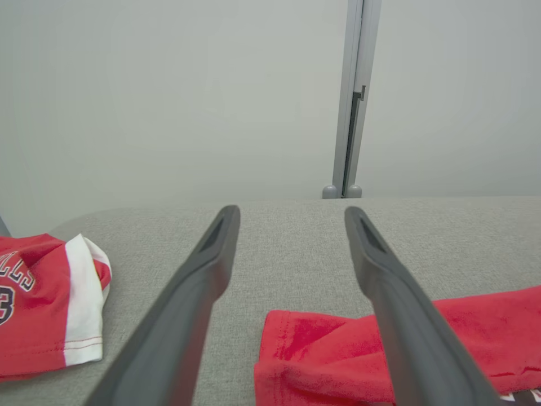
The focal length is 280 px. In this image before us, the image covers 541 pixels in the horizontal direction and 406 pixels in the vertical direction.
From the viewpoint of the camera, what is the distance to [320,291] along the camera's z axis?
268 mm

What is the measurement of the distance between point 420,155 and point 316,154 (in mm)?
278

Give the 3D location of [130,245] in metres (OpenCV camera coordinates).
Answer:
(-0.175, 0.053, 0.364)

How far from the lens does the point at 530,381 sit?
0.17 meters

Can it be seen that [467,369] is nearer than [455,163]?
Yes

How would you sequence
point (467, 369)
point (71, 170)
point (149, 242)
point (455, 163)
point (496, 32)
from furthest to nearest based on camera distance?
point (71, 170), point (455, 163), point (496, 32), point (149, 242), point (467, 369)

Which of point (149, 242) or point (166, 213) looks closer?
point (149, 242)

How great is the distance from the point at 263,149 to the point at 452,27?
50.8 centimetres

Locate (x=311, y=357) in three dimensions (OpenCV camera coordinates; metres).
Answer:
(0.029, 0.111, 0.197)

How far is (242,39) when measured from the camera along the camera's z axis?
1.917 ft

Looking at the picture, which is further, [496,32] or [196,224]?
[496,32]

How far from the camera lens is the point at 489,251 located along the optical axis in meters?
0.30

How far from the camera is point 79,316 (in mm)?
235

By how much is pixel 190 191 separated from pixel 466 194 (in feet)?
2.59

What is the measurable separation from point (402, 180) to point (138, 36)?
0.72 meters

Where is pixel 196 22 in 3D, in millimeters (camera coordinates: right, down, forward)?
(-155, -377, 574)

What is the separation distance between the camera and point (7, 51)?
2.032 feet

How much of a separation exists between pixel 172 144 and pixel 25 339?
562 mm

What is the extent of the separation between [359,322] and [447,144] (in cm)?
65.0

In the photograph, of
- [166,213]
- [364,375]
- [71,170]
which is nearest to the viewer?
[364,375]

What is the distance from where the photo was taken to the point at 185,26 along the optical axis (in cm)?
57.8

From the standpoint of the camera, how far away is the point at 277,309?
256 mm

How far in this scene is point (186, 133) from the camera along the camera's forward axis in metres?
0.70
